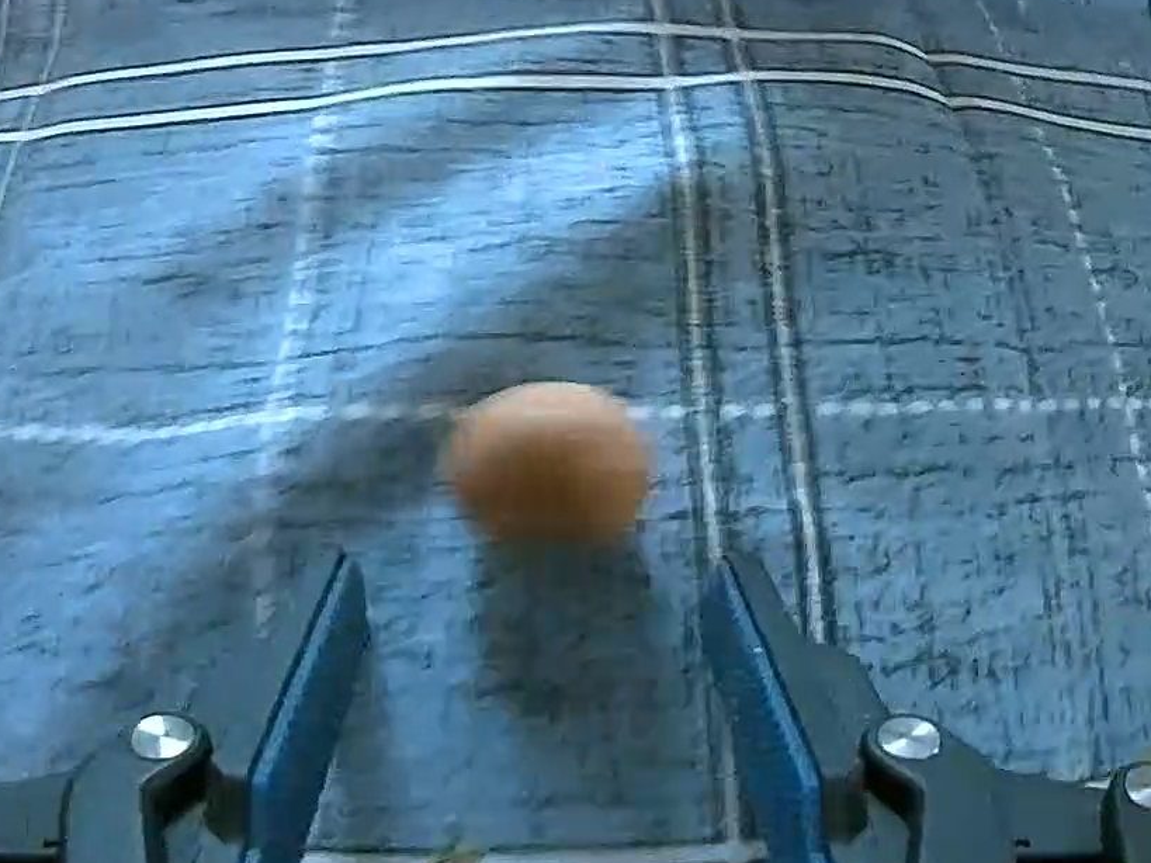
1. Work out which of the blue checked cloth at x=967, y=270 and the brown oval fruit at x=545, y=457 is closer to the camera.
the brown oval fruit
2. I need the actual distance from the blue checked cloth at x=967, y=270 to the brown oval fruit at x=545, y=457, not the on-screen one.
0.094 m
3. Is the brown oval fruit at x=545, y=457's width bigger than 0.06 m?
no
